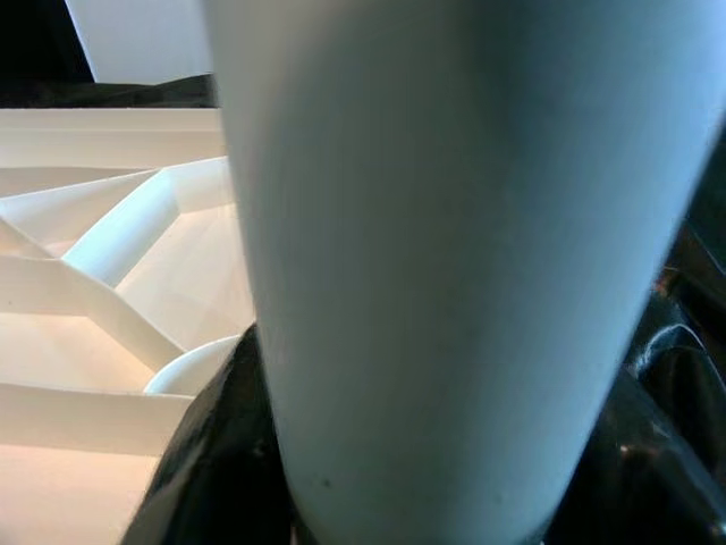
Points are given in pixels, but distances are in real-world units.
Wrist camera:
<question>Please compute the straight-line distance between pixel column 491, row 134 and pixel column 65, row 225.</question>
<answer>262 mm.</answer>
<question>Please compare pixel column 65, row 225 and pixel column 505, row 65 and say which is nearer to the camera.</question>
<answer>Pixel column 505, row 65.</answer>
<question>Please verify whether the lens is less than 20 mm from pixel column 491, row 164. Yes or no?</question>
<answer>No.</answer>
<question>Between pixel column 491, row 134 and pixel column 112, row 254, which is at greater depth?</question>
<answer>Pixel column 112, row 254.</answer>
<question>What's the range from the camera to pixel column 572, row 41?</question>
<answer>40 mm.</answer>
<question>More than 32 mm between the camera and pixel column 525, row 117? Yes or no?</question>
<answer>Yes.</answer>
